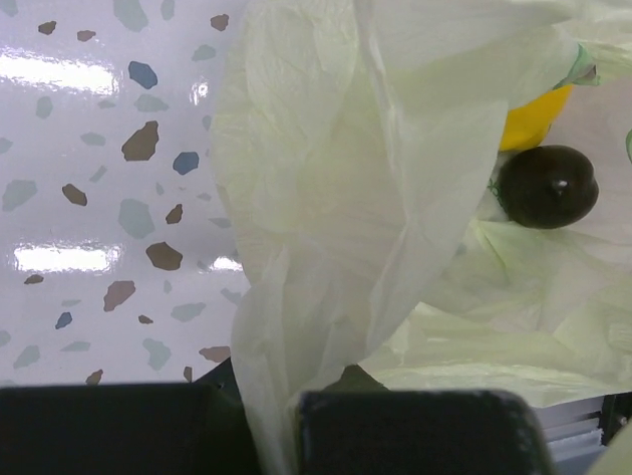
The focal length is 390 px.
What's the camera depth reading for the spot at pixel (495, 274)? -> 10.7 inches
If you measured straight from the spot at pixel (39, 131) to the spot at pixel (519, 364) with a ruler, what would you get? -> 12.5 inches
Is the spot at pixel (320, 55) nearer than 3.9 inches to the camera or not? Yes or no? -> no
